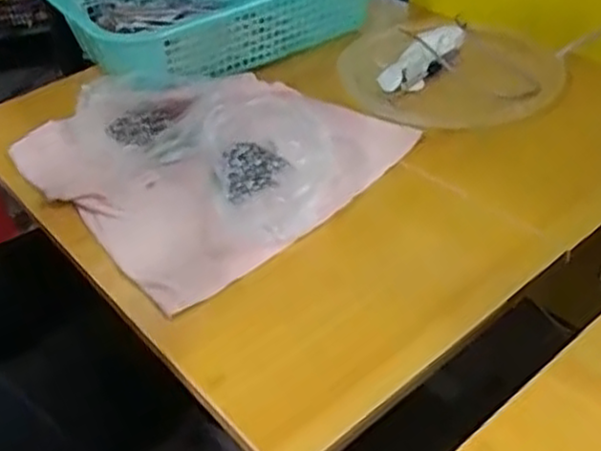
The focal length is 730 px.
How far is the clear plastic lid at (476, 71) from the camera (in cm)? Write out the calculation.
Endpoints: (336, 67), (567, 80)
Real span ≈ 25.9 cm
Span in the image = √((567 - 336)² + (80 - 67)²) = 231 px
Distance from the camera = focal length × real span / span in the image = 730 × 25.9 / 231 = 81.8 cm
